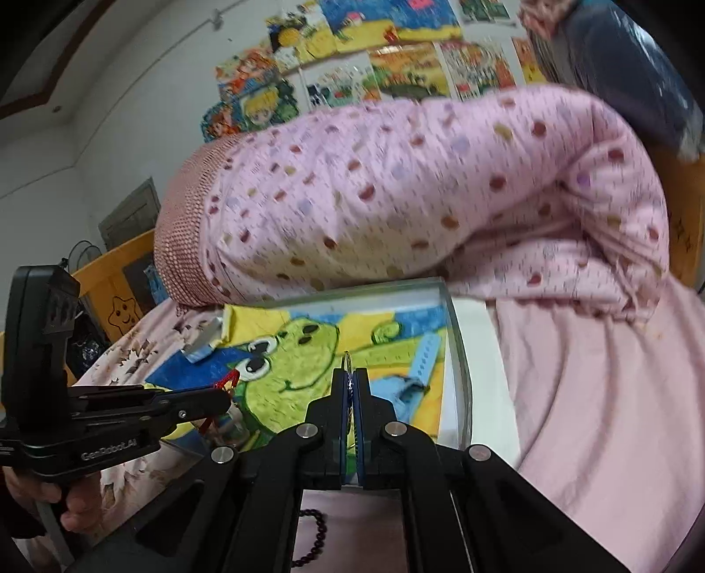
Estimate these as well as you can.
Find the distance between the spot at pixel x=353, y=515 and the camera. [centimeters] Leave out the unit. 14.5
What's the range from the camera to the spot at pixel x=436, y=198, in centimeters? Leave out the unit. 23.9
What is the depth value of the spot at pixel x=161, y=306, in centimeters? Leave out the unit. 54.3
